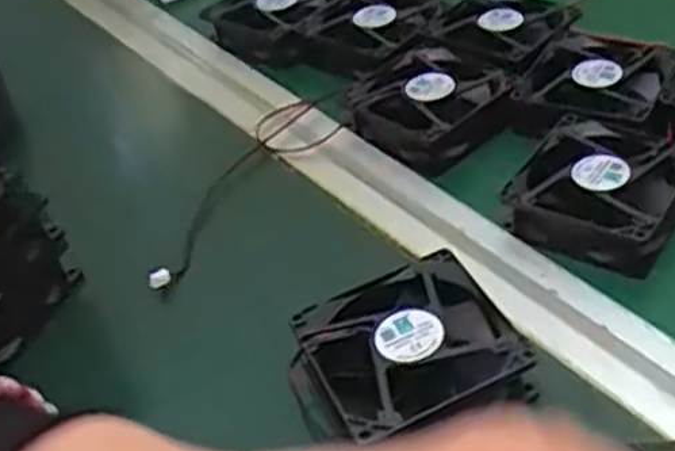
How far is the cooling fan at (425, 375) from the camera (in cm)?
36.8
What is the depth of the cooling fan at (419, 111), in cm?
52.4
